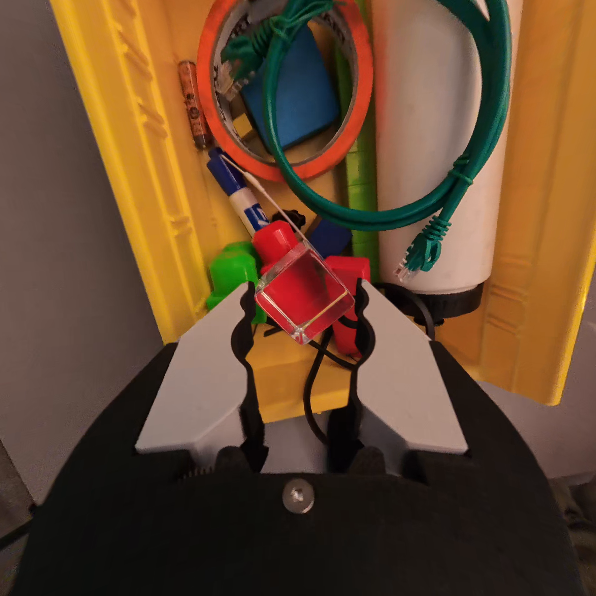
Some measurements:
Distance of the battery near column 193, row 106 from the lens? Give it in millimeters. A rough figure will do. That's 173 mm.
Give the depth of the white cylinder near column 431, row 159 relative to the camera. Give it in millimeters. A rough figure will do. Looks like 144 mm.
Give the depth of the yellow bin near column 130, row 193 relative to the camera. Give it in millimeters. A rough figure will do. That's 105 mm.
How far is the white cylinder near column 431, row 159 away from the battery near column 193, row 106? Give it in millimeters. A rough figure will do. Estimated: 144 mm.
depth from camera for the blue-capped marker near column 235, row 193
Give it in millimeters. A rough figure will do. About 182 mm.
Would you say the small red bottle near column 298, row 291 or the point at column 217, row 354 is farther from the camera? I think the small red bottle near column 298, row 291.
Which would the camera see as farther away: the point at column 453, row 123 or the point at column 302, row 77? The point at column 302, row 77 is deeper.
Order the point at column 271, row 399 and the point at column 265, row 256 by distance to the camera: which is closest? The point at column 265, row 256, it seems.
